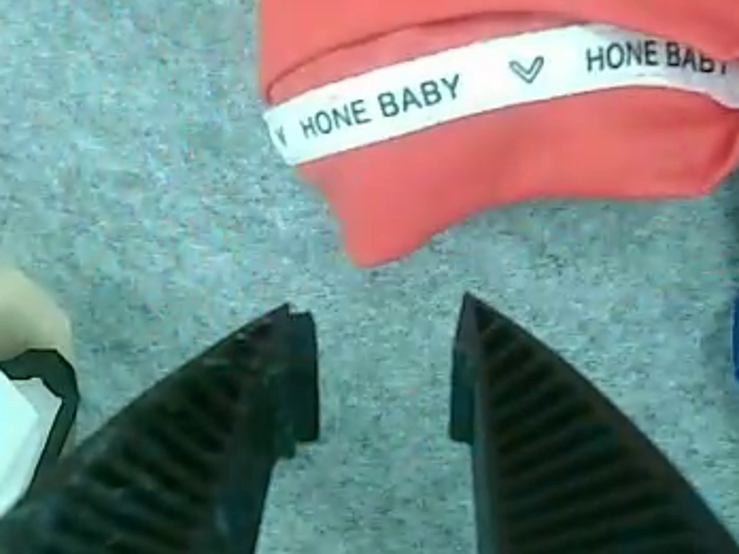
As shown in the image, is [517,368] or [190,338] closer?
[517,368]

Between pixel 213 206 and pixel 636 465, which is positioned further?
pixel 213 206

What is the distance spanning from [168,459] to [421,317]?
0.422 ft

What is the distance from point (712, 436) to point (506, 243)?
0.241 ft

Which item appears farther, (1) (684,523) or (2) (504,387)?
(2) (504,387)

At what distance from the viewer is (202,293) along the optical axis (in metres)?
0.229

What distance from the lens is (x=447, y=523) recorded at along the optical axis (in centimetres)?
26.4

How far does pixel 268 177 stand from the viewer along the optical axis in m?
0.210

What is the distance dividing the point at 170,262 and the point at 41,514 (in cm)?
13.5

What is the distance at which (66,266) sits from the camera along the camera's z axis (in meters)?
0.230

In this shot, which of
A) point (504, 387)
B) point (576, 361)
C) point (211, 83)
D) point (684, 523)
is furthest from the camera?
point (576, 361)

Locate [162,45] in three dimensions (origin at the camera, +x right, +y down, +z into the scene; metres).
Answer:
(-0.043, -0.048, 0.196)

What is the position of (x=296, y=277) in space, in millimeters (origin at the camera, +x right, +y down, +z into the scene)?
(-17, 0, 224)

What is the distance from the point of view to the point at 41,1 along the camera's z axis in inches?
7.60

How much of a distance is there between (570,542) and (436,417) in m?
0.152

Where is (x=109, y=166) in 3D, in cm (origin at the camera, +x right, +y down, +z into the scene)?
(-5.8, -2.5, 21.3)

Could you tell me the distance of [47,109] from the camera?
20.7cm

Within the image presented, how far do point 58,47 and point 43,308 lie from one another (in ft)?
0.229

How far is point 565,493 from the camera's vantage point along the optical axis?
9.7 cm

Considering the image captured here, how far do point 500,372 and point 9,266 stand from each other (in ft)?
0.505

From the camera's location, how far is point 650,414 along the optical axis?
0.235 meters

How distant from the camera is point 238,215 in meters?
0.216

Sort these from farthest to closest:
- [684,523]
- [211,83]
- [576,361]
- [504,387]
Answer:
[576,361]
[211,83]
[504,387]
[684,523]
